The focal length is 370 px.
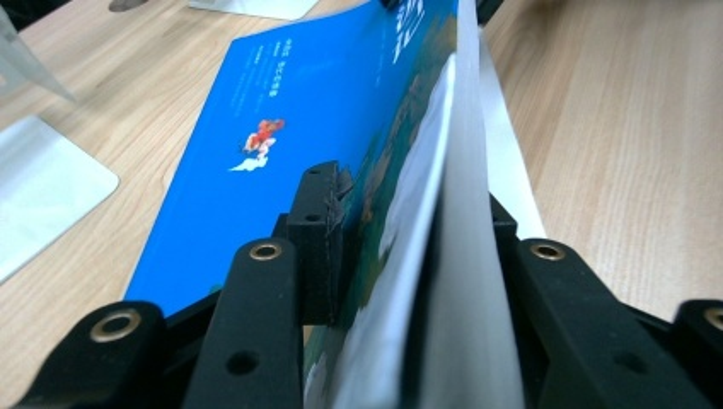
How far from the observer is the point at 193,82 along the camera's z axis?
280 mm

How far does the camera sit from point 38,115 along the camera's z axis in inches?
11.21

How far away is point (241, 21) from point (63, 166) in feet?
0.603

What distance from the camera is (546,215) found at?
17.3 cm

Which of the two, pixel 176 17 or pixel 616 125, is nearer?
pixel 616 125

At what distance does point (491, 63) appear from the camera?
23.9 centimetres

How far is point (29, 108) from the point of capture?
11.53 inches

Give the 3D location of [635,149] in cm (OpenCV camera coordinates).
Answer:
(13.9, -2.8, 18.7)

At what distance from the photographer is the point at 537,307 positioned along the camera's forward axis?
6.1cm

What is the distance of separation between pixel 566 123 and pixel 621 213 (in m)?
0.061

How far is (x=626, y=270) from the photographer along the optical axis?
15.3cm

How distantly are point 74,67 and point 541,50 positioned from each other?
0.380 m

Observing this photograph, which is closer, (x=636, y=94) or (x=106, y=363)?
(x=106, y=363)

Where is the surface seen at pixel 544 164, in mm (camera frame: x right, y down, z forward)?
(94, -21, 190)

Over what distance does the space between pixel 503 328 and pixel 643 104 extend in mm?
209

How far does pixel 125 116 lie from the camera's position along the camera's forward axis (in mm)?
267

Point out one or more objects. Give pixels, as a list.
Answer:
- blue cover (273,128)

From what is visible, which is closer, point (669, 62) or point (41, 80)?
point (669, 62)
